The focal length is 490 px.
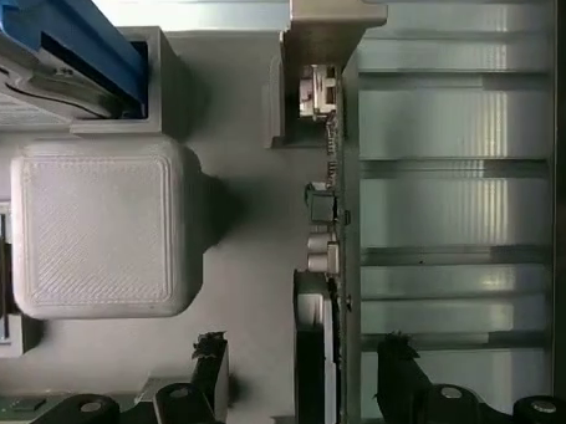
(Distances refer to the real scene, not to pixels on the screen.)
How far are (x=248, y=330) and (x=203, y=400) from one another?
11.5cm

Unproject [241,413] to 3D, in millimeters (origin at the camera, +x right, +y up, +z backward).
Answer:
(-18, -90, -219)

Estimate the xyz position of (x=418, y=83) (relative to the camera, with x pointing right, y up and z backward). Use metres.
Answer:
(0.061, 0.057, -0.220)

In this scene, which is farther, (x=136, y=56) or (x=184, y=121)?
(x=184, y=121)

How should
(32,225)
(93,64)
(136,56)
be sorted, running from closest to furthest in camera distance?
(32,225), (93,64), (136,56)

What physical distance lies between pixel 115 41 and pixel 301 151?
0.312 feet

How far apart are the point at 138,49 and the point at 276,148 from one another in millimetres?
70

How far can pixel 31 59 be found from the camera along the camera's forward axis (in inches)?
4.15

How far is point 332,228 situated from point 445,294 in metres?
0.106

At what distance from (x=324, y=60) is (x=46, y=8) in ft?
0.215

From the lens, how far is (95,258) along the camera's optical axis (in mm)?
74

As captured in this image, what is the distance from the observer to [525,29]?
0.718ft

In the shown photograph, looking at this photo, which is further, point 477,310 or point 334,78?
point 477,310

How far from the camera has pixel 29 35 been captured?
9.3 centimetres

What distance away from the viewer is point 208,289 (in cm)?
21.6

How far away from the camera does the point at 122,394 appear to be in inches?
8.45

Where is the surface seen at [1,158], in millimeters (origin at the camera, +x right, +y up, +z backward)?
(-122, 23, -209)

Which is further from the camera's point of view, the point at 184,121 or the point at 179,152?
the point at 184,121

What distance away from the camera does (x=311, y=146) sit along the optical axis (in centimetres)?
21.4

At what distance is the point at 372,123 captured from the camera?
0.220 metres

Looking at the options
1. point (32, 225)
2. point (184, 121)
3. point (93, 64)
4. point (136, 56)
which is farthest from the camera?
point (184, 121)

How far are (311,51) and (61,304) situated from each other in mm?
79

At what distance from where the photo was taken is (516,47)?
21.9 cm
